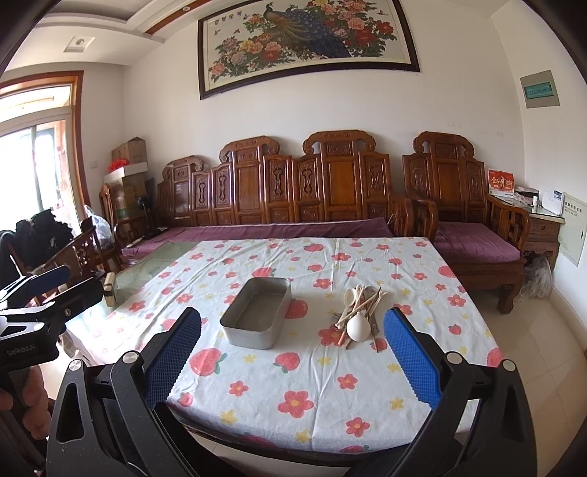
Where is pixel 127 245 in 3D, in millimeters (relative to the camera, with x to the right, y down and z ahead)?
(-1377, -17, 1531)

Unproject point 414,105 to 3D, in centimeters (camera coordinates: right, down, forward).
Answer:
(88.6, -103.2, 121.9)

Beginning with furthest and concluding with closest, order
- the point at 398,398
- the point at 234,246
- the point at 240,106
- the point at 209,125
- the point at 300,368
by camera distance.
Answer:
the point at 209,125, the point at 240,106, the point at 234,246, the point at 300,368, the point at 398,398

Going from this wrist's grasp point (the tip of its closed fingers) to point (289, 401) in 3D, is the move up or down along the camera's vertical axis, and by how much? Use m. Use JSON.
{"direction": "down", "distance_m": 0.221}

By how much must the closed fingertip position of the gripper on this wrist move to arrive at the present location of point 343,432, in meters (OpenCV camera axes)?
(0.076, 0.241, 0.119)

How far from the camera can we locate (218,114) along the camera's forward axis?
63.10 inches

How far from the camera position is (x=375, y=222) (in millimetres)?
1402

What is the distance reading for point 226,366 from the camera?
398 mm

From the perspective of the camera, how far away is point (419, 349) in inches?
3.06

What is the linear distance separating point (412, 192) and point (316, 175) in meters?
0.677

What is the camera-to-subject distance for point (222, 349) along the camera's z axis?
440 mm

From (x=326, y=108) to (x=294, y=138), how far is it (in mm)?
339

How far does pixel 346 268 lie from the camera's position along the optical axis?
0.719 metres

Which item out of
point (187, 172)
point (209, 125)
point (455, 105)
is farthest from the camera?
point (187, 172)

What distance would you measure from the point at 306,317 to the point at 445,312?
1.149 ft

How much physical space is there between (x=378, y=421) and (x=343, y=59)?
190.9 cm

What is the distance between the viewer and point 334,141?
4.757 feet

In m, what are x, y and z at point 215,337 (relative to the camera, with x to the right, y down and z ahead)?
(-0.180, 0.209, 0.479)

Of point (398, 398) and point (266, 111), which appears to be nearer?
point (398, 398)

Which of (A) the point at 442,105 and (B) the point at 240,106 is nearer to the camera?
(A) the point at 442,105

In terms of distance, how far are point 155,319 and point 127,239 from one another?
153.6cm

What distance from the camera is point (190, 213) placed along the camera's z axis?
188.1cm

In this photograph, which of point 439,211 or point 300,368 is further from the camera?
point 439,211

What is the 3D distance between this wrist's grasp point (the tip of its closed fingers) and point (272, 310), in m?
0.450

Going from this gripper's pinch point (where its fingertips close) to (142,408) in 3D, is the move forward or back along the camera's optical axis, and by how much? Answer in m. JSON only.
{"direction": "back", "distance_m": 0.086}

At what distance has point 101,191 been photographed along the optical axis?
62.61 inches

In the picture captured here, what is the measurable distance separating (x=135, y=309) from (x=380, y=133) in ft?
5.635
